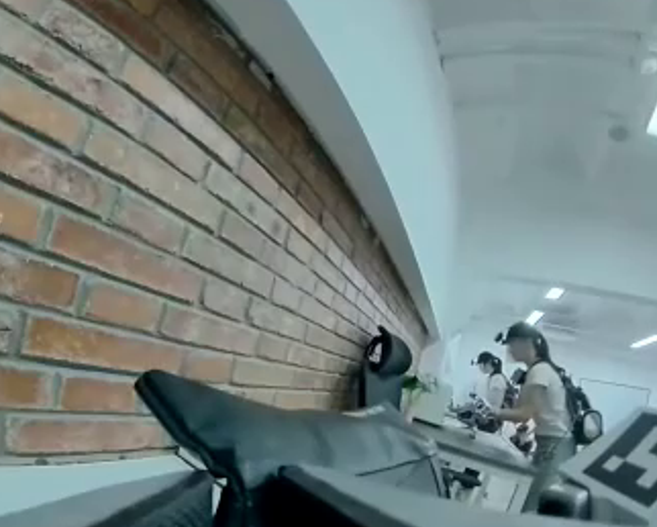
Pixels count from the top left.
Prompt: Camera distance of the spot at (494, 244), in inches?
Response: 124.3 inches or so.

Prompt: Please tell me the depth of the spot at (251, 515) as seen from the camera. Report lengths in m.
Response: It's roughly 0.078 metres from the lens.

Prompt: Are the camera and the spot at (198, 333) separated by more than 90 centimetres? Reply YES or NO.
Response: NO.

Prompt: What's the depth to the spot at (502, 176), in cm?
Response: I'd say 285.2 centimetres.

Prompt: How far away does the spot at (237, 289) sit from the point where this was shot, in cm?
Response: I'd say 52.4 centimetres.

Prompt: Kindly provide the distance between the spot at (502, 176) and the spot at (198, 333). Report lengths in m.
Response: About 3.167 metres, straight-line.

